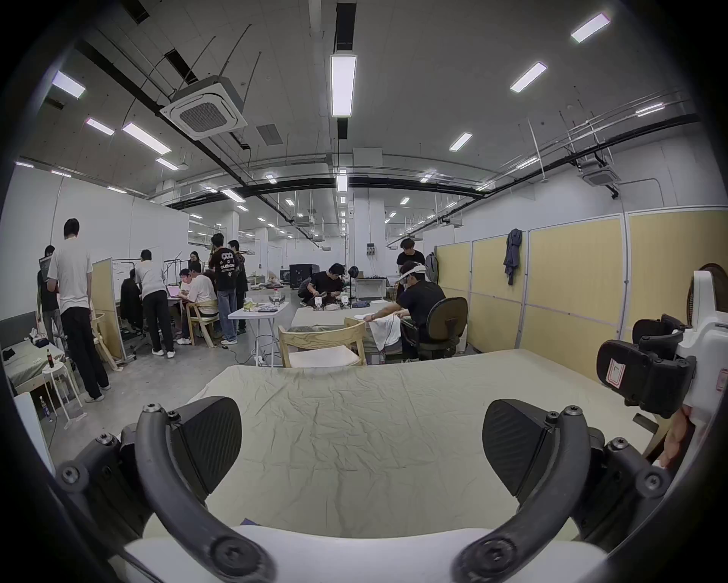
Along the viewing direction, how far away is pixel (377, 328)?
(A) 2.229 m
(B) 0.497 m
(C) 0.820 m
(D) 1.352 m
(A) 2.229 m
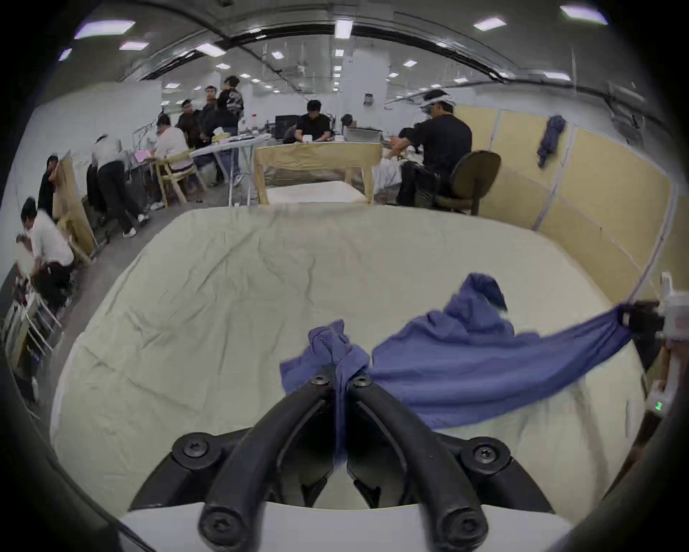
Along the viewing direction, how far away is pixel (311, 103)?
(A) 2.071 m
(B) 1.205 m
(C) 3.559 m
(A) 2.071 m
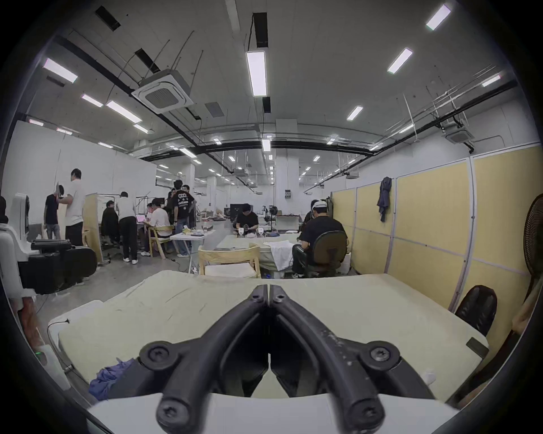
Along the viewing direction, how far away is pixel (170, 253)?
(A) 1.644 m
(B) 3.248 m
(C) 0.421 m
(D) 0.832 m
(B) 3.248 m
